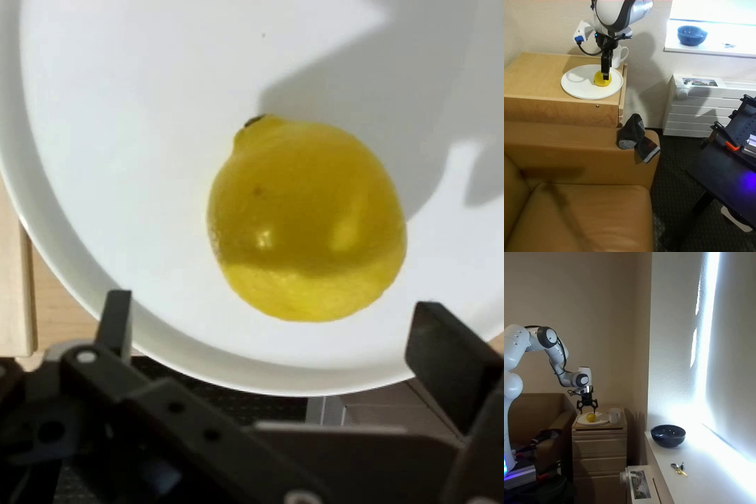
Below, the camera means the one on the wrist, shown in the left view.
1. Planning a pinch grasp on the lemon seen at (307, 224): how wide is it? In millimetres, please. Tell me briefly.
About 65 millimeters.
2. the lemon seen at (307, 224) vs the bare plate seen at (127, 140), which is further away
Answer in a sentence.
The bare plate is the more distant one.
